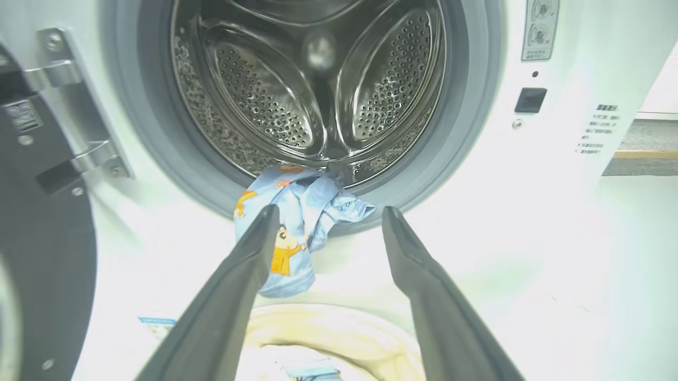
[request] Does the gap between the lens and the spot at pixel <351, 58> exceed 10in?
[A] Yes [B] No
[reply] A
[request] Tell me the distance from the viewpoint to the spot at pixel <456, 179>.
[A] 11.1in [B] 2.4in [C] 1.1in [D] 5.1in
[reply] A
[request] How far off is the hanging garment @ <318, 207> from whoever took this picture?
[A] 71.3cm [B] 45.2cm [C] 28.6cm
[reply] C
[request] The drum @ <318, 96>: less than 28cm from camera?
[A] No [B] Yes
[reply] A
